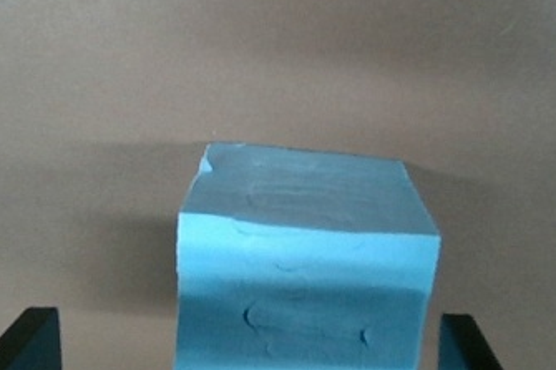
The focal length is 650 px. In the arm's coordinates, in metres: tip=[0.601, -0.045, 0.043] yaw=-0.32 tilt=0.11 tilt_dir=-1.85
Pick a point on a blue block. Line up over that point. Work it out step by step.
Blue block: pixel (302, 311)
Going straight down, the gripper lands at: (250, 351)
Offset right in the image: about 0.014 m
Offset up in the image: about 0.016 m
Image right, in the arm's axes = (cos(yaw), sin(yaw)) = (cos(-0.32), sin(-0.32)) = (0.949, -0.315)
Image up, in the arm's axes = (-sin(yaw), cos(yaw)) = (0.315, 0.949)
Move = offset right * image right + offset up * image up = 0.014 * (0.949, -0.315) + 0.016 * (0.315, 0.949) = (0.018, 0.011) m
Target = tip + move = (0.601, -0.045) + (0.018, 0.011) = (0.619, -0.034) m
Length of the move = sqrt(0.018^2 + 0.011^2) = 0.021 m
Lined up to begin with (within 0.02 m)? 0.021 >= 0.02, so no
